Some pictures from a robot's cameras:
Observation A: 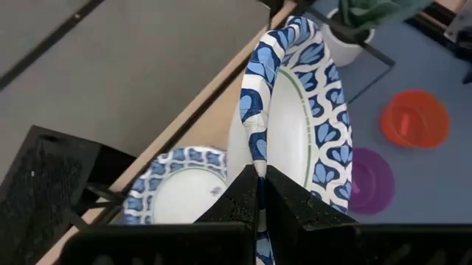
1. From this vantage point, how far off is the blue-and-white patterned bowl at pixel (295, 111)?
about 17.6 cm
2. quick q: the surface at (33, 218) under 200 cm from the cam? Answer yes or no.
yes
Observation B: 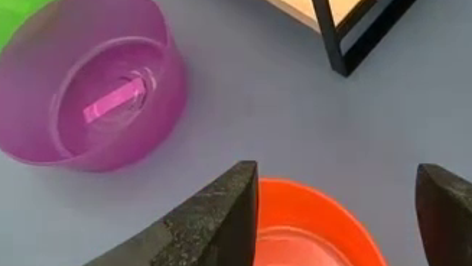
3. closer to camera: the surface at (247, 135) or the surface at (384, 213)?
the surface at (384, 213)
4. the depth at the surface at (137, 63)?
about 31.7 cm
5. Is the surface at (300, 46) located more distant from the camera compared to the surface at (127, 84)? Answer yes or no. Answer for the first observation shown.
no
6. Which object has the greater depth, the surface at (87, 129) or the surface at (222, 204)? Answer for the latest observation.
the surface at (87, 129)
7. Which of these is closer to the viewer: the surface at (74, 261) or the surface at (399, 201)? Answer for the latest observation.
the surface at (399, 201)
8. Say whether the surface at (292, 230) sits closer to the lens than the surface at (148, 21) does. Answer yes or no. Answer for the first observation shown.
yes
